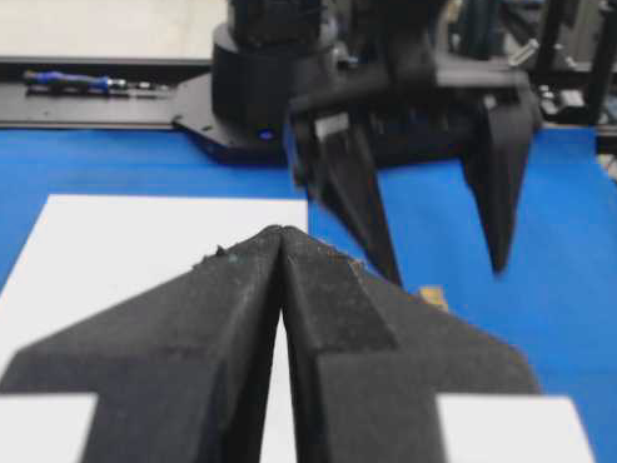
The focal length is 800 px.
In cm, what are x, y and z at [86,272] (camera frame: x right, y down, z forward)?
(-3.9, 0.7, 14.0)

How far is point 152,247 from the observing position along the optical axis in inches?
24.52

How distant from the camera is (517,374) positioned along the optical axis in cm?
6.4

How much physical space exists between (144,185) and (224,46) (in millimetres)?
155

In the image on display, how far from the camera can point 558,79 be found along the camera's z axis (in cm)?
94.8

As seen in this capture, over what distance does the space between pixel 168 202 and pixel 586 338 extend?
0.600 metres

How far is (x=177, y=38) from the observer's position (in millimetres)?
2825

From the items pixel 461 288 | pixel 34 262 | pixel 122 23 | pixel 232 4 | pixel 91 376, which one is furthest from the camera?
pixel 122 23

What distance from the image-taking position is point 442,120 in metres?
0.388

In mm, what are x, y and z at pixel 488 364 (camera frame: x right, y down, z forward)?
(15, 11, 65)

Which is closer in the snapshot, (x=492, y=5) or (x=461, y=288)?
(x=461, y=288)

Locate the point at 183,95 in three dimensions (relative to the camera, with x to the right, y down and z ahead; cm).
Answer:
(-13.1, -14.3, 83.1)

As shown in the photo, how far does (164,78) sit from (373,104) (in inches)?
23.13

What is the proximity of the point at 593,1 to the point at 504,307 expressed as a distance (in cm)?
277.8

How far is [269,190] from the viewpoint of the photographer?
707 millimetres

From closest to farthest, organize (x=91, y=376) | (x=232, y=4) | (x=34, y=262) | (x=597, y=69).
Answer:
(x=91, y=376) < (x=34, y=262) < (x=232, y=4) < (x=597, y=69)

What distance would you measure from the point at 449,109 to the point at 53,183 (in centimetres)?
43.5

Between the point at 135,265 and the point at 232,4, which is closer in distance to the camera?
the point at 135,265

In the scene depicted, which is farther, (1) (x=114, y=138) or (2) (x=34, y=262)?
(1) (x=114, y=138)

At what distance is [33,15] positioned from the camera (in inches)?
116.69

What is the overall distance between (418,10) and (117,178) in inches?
16.62

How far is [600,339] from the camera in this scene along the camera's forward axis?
0.327 feet

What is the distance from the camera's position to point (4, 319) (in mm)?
109
